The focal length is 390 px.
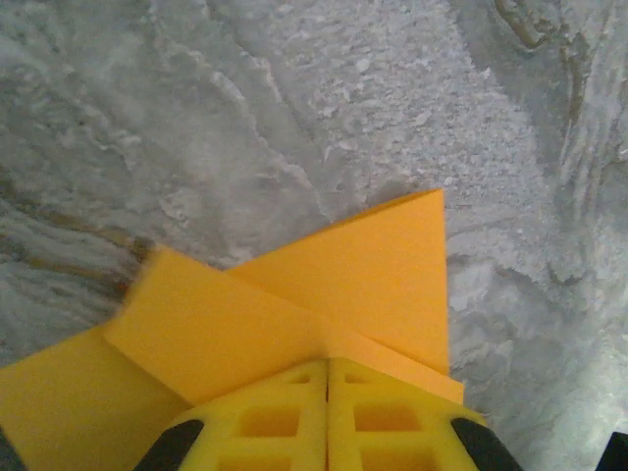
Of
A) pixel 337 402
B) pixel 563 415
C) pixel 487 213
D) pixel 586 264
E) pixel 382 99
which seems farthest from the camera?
pixel 563 415

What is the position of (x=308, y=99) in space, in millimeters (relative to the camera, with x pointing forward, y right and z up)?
(77, -2, 27)

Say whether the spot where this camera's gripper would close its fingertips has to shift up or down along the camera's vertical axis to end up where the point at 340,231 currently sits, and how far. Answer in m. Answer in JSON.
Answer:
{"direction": "up", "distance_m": 0.036}

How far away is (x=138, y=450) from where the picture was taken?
0.067m

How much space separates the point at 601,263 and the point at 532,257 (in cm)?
7.8

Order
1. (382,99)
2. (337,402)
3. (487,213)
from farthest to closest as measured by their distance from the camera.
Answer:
(487,213)
(382,99)
(337,402)

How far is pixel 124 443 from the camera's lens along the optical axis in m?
0.065

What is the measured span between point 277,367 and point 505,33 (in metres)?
0.111

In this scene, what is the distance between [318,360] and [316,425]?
0.026 metres

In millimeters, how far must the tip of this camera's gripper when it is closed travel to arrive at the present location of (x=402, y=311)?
27

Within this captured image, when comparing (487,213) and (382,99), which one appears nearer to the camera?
(382,99)

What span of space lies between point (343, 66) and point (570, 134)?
114 millimetres

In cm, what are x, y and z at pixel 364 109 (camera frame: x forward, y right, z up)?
(8.6, 1.0, 2.8)

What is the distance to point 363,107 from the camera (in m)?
0.085

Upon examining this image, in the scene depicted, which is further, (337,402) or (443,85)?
(443,85)

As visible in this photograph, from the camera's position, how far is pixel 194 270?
6.7cm

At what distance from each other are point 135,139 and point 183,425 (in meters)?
0.047

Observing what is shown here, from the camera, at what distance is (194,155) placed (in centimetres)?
6.6

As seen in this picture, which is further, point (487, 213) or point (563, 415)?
point (563, 415)

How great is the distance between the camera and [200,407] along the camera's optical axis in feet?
0.221

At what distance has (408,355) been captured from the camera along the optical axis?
0.105m

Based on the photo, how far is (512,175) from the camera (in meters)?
0.128

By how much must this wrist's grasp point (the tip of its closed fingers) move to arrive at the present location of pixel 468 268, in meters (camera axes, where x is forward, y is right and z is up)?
(0.030, 0.047, 0.025)

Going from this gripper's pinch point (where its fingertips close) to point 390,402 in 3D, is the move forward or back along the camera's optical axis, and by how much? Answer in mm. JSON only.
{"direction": "back", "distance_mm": 23}

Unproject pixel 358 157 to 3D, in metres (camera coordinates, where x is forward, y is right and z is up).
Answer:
(0.087, 0.009, 0.018)

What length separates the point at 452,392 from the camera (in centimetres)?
11.7
